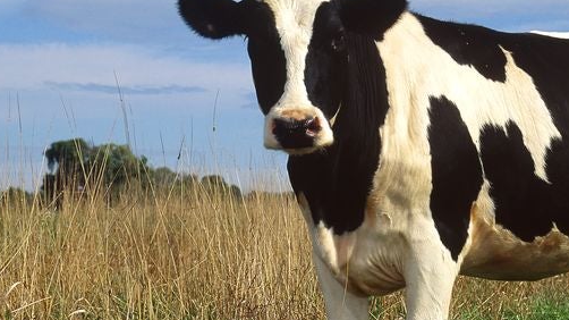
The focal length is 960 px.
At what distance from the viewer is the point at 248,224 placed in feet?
25.9

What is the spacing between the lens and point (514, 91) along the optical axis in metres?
5.58

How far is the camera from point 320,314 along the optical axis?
7121 mm

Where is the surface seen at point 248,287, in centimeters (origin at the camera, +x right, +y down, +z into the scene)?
(-25, 90, 673)

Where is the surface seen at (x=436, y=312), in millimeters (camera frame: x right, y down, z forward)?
(788, 788, 4905)

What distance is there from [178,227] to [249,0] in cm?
479

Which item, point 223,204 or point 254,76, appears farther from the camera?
point 223,204

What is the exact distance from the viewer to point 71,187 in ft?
27.4

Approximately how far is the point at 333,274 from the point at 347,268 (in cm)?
13

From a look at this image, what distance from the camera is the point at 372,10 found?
5040mm

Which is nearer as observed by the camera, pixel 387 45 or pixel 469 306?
pixel 387 45

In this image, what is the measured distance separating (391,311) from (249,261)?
1.70 metres

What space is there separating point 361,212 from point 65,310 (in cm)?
216

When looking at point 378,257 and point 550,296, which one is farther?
point 550,296

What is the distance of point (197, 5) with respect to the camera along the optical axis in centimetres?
540

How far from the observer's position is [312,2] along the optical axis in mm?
4927

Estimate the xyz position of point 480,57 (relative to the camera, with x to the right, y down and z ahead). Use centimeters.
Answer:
(114, -60, 558)

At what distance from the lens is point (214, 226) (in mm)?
8478

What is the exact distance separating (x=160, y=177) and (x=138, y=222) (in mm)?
876

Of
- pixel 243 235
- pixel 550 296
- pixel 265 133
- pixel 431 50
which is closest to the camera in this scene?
pixel 265 133

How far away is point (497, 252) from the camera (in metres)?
5.47

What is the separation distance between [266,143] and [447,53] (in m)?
1.48

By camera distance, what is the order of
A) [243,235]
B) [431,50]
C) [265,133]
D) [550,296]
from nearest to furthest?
1. [265,133]
2. [431,50]
3. [243,235]
4. [550,296]
